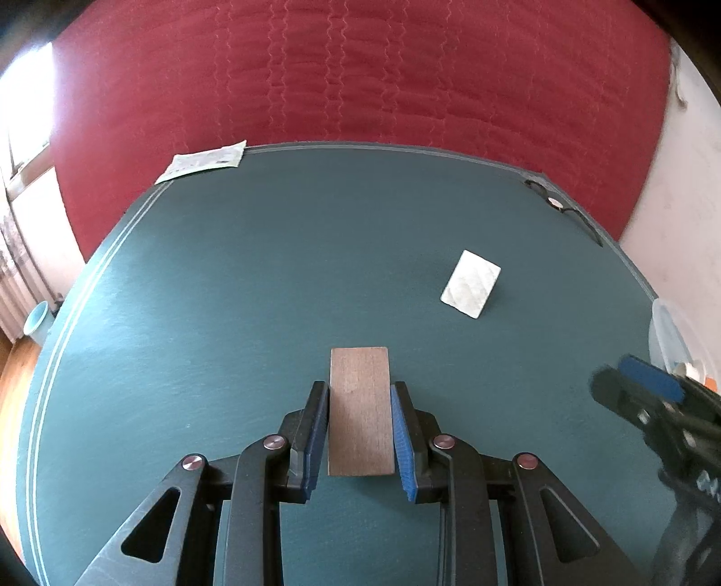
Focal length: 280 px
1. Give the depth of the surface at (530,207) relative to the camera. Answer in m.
0.33
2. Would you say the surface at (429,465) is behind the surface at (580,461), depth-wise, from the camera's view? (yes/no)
No
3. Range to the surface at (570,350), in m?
0.17
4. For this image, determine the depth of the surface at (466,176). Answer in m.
0.36
